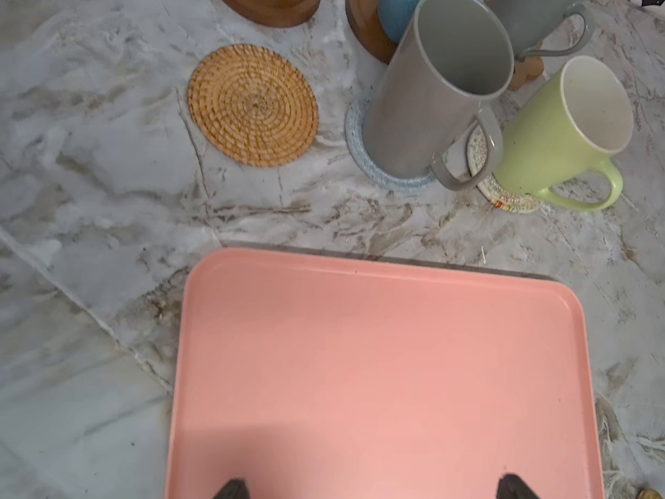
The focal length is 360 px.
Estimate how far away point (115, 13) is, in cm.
29.2
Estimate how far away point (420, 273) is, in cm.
33.4
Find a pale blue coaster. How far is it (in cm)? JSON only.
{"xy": [407, 186], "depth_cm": 34.9}
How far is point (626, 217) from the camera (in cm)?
45.8
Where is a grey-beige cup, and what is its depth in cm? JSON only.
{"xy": [469, 68], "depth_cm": 29.1}
